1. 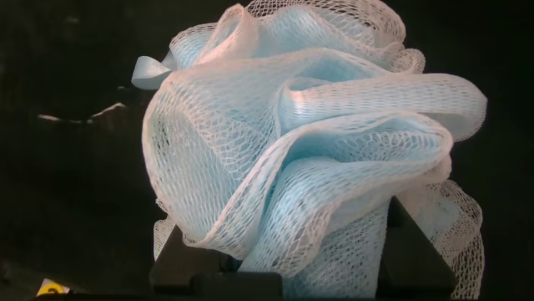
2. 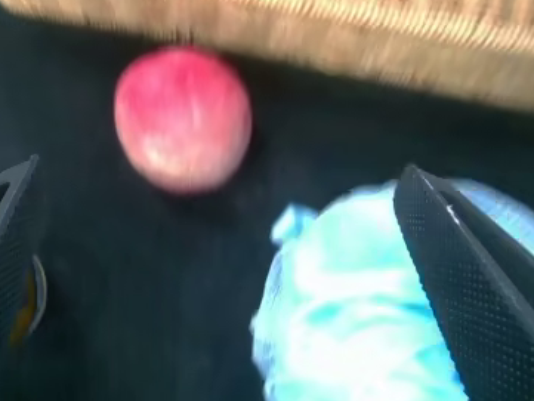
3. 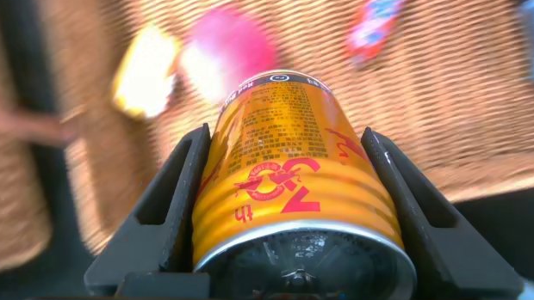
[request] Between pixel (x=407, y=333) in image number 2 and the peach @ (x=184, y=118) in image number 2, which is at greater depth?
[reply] The peach @ (x=184, y=118) in image number 2
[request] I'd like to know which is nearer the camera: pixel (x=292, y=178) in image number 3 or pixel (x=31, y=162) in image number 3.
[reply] Pixel (x=292, y=178) in image number 3
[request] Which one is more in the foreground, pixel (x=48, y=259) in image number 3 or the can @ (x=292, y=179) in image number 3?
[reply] The can @ (x=292, y=179) in image number 3
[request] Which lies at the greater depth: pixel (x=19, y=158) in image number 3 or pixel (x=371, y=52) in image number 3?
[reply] Pixel (x=19, y=158) in image number 3
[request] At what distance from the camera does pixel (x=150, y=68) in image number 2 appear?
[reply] 21.4 cm
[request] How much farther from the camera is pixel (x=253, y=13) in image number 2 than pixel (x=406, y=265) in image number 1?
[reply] 15.4 cm
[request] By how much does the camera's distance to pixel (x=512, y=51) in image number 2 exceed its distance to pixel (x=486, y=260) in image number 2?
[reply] 13.2 cm
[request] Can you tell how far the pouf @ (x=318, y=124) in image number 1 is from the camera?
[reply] 7.8 cm
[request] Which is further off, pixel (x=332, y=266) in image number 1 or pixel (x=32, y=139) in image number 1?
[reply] Pixel (x=32, y=139) in image number 1
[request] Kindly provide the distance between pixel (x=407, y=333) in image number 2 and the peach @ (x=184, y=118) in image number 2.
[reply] 12.3 cm
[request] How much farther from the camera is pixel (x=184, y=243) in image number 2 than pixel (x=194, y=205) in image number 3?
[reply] 17.6 cm
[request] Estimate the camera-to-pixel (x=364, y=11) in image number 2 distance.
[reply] 22.2 cm
